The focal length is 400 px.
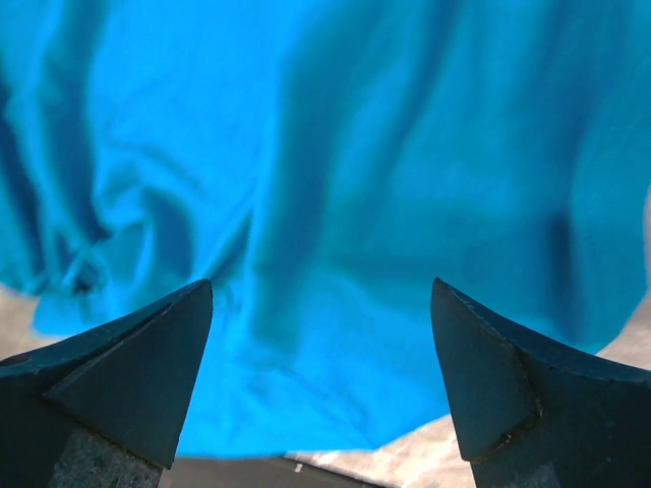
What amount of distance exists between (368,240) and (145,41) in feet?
0.42

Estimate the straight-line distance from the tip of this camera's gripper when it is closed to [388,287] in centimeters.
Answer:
4.4

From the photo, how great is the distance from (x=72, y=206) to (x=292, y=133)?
0.13 m

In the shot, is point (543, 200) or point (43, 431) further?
point (543, 200)

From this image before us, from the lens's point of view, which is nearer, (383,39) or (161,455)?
(161,455)

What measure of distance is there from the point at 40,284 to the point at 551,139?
0.28 m

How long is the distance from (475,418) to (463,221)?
8.0 cm

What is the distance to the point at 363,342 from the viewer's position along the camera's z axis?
199 millimetres

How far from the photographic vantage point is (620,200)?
14.0cm

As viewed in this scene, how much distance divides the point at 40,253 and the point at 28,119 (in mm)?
78

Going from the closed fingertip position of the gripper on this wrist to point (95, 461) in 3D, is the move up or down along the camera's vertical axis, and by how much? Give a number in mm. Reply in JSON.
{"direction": "down", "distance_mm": 25}

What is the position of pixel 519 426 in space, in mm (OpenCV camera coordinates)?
(36, 36, 77)

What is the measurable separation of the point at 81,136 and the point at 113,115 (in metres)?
0.02

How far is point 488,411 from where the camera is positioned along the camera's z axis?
93mm

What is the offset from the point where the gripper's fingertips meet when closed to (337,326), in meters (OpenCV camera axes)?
(0.007, 0.024, 0.051)

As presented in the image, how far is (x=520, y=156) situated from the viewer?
143mm

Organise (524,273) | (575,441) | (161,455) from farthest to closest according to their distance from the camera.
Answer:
(524,273) → (161,455) → (575,441)

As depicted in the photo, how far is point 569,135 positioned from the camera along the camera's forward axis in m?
0.14

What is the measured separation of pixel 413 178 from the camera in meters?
0.16

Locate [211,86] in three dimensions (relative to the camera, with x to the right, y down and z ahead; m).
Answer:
(-0.052, -0.065, 0.167)

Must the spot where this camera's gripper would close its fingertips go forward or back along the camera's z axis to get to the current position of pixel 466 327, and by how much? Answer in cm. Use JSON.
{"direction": "back", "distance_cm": 4.1}

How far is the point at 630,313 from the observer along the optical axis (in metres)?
0.15

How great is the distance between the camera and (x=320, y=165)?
16.7 cm

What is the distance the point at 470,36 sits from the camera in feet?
0.44

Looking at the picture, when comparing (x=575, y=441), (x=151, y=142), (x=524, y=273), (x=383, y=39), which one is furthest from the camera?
(x=151, y=142)

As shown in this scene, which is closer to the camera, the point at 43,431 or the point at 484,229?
the point at 43,431

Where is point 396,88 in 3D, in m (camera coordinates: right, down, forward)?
(0.023, -0.056, 0.147)
